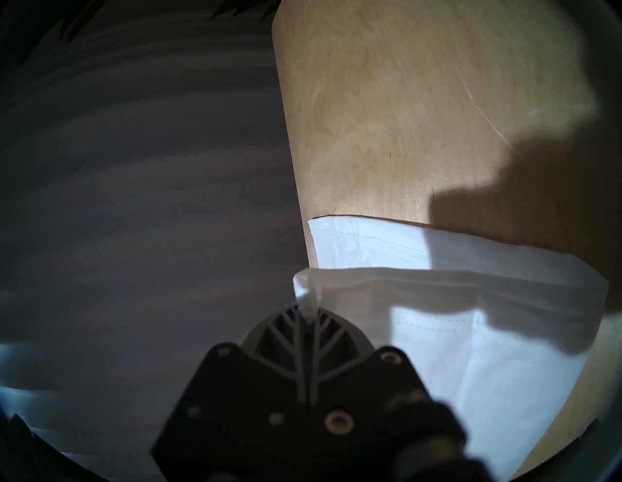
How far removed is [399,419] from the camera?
50 millimetres

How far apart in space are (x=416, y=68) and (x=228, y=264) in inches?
31.77

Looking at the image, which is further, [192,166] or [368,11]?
[192,166]

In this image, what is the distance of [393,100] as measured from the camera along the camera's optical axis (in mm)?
168

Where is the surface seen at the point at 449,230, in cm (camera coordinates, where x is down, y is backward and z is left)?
(-0.6, -14.9, -9.4)

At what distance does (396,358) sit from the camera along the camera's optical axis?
0.07 m

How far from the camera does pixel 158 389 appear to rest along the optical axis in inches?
30.88

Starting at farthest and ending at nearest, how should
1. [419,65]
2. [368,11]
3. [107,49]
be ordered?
[107,49], [368,11], [419,65]

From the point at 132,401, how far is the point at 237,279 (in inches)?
25.53

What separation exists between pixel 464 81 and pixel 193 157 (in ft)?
2.69

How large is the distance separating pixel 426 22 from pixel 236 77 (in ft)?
2.81

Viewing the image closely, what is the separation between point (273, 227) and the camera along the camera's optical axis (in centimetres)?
88.0

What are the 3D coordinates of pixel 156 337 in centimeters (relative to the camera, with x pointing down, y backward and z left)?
(34.8, -77.1, 53.3)

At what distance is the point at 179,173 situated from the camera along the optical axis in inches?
29.57

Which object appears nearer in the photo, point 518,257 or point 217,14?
point 518,257

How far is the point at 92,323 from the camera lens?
0.69 metres

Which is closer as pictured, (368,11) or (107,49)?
(368,11)

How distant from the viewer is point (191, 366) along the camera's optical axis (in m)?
0.82

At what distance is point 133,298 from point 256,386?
0.90 metres

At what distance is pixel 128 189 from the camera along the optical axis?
2.297 ft

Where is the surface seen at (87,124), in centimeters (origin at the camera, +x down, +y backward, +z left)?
(-37.9, -62.5, 72.6)

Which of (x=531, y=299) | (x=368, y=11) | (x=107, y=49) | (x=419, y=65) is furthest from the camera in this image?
(x=107, y=49)

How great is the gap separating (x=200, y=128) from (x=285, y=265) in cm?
57.3
